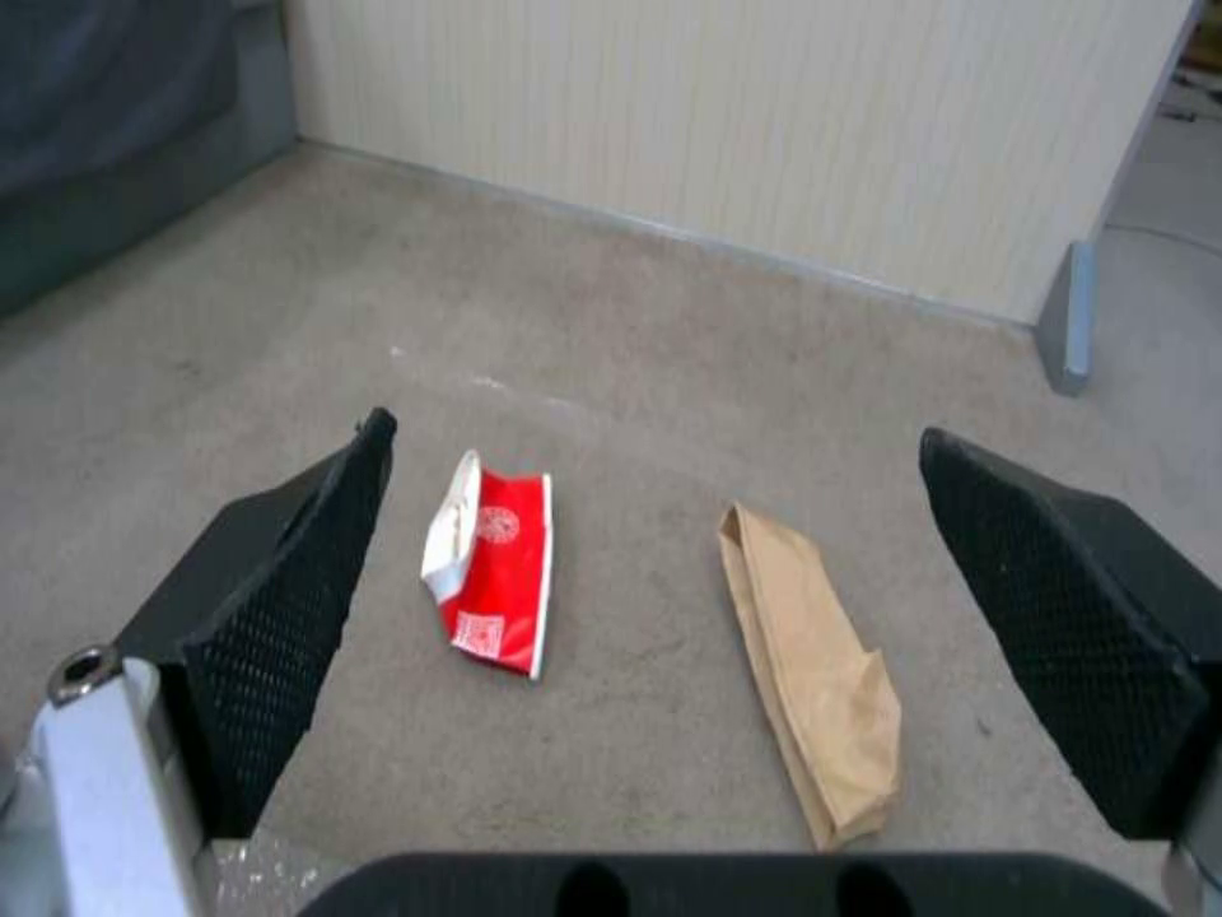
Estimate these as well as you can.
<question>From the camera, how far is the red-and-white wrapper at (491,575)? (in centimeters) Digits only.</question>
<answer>50.1</answer>
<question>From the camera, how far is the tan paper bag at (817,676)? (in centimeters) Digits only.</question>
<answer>43.9</answer>
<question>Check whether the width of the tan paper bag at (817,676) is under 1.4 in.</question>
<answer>no</answer>
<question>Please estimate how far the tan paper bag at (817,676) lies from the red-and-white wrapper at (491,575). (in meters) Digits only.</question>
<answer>0.254</answer>
